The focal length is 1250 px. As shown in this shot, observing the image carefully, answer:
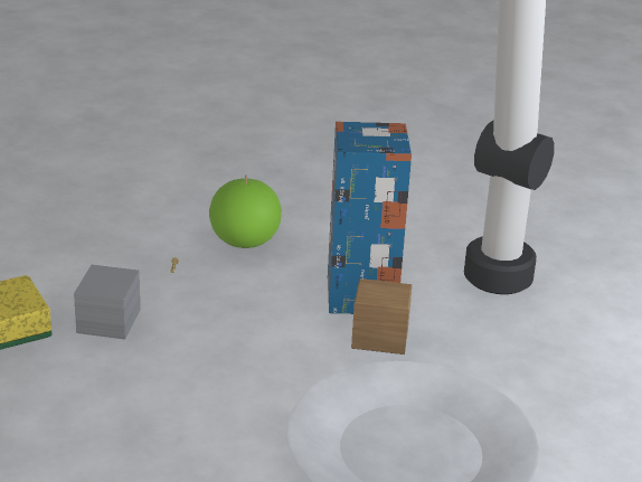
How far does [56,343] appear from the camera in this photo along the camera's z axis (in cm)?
121.9

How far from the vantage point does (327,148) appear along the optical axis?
1.620m

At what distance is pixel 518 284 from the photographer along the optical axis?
132.6cm

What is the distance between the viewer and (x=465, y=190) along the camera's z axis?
1534mm

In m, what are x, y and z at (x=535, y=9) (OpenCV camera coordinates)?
(0.200, -0.216, 1.164)

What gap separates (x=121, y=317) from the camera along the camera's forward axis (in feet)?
3.995

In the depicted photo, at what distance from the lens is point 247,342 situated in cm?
123.6

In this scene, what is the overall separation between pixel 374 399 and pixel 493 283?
238mm

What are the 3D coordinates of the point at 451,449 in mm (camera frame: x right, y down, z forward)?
(114, 183, 1104)

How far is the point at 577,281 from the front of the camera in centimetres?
136.3

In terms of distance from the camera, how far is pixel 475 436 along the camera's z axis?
112.0 centimetres

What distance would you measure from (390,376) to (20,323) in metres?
0.361

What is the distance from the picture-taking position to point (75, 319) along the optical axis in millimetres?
1228

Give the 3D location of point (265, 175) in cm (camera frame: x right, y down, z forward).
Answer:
(-6.9, -8.2, 154.7)
